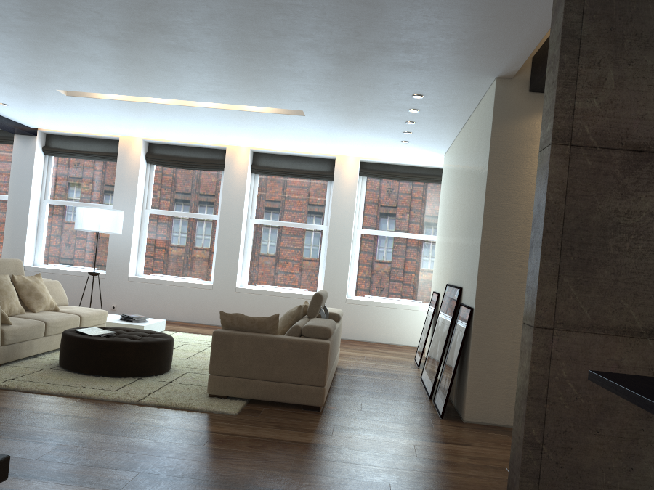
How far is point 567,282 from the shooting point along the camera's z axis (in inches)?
137

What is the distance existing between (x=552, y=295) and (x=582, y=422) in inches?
27.9

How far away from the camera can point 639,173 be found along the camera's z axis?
3.48 metres

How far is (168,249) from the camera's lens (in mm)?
11183

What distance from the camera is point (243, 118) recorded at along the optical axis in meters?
8.39

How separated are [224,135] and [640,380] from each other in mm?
8092

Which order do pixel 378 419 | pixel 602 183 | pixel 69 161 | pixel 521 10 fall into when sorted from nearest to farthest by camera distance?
pixel 602 183 → pixel 521 10 → pixel 378 419 → pixel 69 161

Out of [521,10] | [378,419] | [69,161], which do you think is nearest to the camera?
[521,10]

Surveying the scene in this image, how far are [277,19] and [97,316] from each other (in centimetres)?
466

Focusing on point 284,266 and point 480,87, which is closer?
point 480,87

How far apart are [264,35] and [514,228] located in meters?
2.62

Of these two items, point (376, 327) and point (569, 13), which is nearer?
point (569, 13)

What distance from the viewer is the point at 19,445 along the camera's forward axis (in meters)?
3.84

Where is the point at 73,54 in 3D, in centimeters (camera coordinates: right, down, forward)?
(-241, -182, 619)

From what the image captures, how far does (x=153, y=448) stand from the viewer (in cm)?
402

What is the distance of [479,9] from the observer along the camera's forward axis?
4.20 meters

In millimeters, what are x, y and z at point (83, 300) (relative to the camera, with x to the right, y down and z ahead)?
(-4116, 946, 10914)

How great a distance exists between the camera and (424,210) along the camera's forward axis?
35.9 feet

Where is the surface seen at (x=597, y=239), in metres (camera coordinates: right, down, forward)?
(1.47, -0.03, 3.49)

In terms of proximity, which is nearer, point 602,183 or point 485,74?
point 602,183

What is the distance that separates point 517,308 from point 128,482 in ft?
11.4

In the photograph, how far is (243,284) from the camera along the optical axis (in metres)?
11.1

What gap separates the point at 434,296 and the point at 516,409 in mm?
5018
